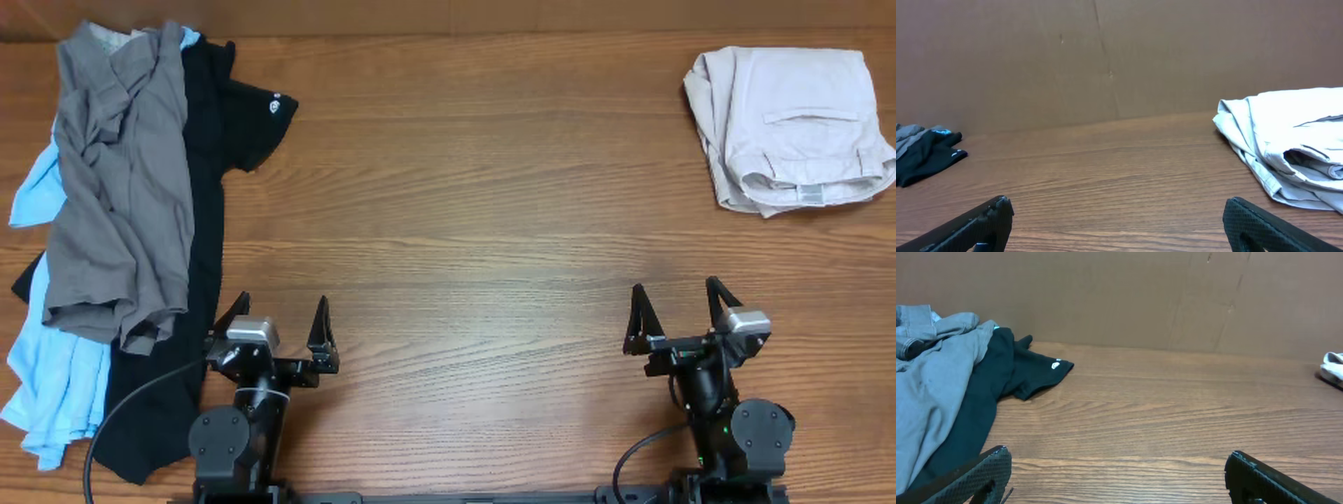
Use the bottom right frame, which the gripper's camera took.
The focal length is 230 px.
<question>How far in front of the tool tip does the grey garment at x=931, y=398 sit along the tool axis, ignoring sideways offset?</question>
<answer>18.4 centimeters</answer>
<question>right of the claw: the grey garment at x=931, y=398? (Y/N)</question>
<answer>N</answer>
